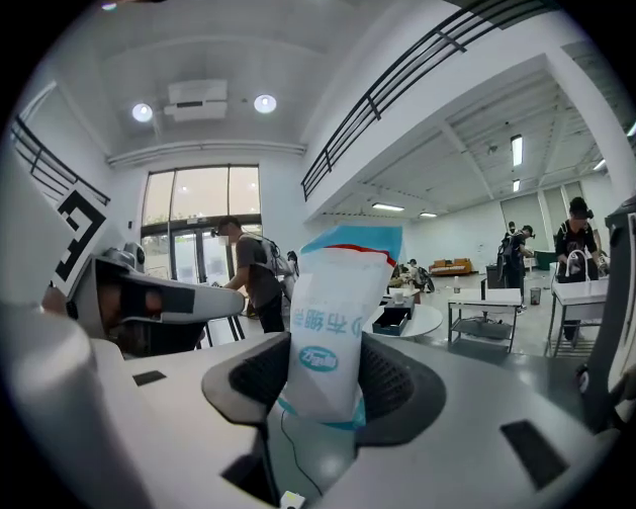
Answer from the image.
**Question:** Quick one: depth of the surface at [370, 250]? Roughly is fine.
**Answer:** ~0.1 m.

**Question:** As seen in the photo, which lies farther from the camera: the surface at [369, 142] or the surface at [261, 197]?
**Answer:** The surface at [261, 197].

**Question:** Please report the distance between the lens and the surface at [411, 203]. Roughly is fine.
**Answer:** ~4.5 m.

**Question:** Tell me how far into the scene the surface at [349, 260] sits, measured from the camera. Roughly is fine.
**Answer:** ~0.1 m.

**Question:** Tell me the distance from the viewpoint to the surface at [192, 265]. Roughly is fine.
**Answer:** ~3.6 m.

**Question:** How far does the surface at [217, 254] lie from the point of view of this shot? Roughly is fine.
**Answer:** ~3.9 m.

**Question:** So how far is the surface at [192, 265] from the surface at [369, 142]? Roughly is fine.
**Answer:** ~4.9 m.

